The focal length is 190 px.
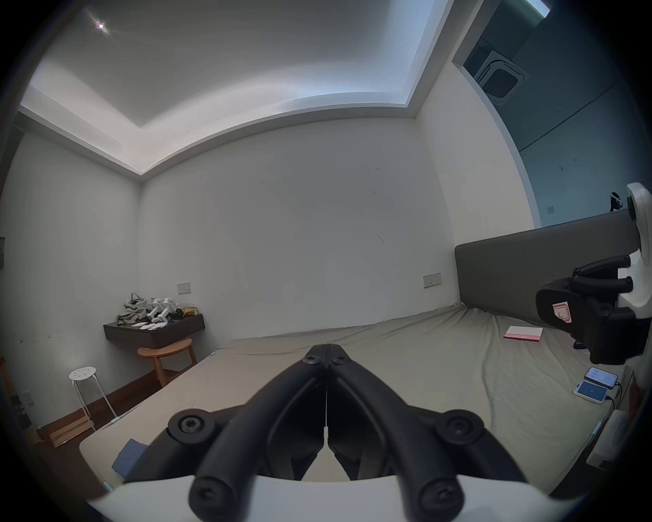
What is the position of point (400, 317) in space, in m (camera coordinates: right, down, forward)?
(0.598, 0.452, 1.442)

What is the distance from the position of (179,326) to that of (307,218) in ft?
4.385

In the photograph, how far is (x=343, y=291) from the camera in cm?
146.6

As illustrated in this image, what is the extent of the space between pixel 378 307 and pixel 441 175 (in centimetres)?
129.3

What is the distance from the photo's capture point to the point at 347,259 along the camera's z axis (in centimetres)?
147.6

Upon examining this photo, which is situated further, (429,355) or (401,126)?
(401,126)

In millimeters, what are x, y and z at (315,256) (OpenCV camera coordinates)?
(-79, -44, 1482)

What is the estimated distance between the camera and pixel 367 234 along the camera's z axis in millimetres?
1480

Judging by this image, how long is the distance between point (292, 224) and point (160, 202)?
1.564 meters

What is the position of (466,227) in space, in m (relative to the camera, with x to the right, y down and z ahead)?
(1.117, -0.276, 1.259)

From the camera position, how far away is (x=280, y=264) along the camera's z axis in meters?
1.486

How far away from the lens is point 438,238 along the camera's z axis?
1.465 meters

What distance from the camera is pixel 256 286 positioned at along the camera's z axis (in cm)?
148.3

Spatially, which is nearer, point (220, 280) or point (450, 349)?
point (450, 349)

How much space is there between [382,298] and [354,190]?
0.896m

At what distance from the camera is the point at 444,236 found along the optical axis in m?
1.465

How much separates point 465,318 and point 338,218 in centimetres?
119.9

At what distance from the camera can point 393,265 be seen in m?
1.466

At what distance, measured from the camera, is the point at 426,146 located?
150.3cm

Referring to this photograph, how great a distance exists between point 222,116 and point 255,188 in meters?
0.955
